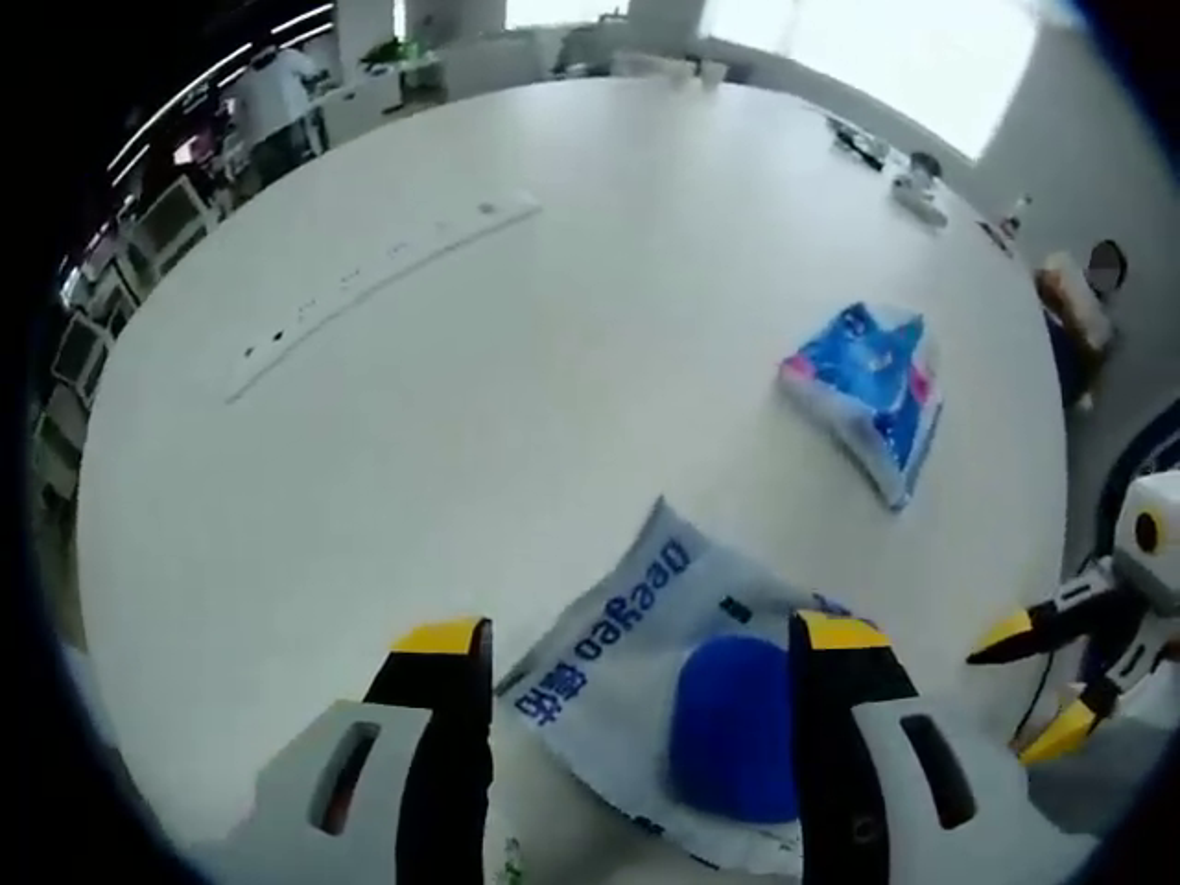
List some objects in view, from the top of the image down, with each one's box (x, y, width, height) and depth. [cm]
1. white power strip: [225, 192, 315, 210]; 24.4 cm
2. white plastic packet: [780, 302, 162, 207]; 21.1 cm
3. white plastic packet: [496, 500, 352, 376]; 12.8 cm

